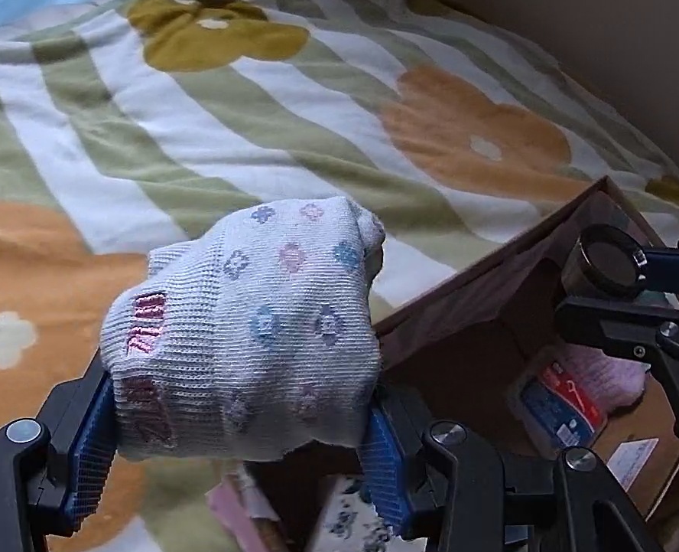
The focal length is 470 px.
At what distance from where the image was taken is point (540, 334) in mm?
342

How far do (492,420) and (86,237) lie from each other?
326 millimetres

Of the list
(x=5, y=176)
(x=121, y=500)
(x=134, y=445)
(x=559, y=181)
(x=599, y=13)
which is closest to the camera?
(x=134, y=445)

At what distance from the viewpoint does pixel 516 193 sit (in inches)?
19.19

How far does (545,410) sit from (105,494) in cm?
27.8

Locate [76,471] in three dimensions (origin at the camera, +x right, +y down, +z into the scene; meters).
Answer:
(-0.043, 0.036, 0.067)

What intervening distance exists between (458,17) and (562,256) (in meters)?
0.615

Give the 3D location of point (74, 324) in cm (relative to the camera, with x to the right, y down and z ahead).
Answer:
(-17.3, 3.6, 27.6)

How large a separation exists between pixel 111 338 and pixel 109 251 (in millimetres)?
267

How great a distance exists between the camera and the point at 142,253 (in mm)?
333

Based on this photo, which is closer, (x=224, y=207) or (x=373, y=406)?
(x=373, y=406)

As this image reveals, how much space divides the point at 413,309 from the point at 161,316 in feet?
0.467

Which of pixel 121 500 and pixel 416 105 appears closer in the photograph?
pixel 121 500

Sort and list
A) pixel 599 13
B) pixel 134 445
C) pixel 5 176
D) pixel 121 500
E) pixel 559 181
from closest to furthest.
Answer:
1. pixel 134 445
2. pixel 121 500
3. pixel 5 176
4. pixel 559 181
5. pixel 599 13

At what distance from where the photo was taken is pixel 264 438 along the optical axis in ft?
0.305

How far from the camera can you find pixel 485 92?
0.611m

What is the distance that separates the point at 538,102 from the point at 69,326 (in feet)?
2.210

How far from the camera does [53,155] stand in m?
0.389

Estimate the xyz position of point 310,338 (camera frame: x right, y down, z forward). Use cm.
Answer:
(-0.5, 1.2, 9.4)

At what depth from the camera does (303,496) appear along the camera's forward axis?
242 mm

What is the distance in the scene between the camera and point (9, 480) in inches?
2.24

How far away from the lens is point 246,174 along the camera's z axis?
0.410m

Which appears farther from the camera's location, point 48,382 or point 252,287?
point 48,382
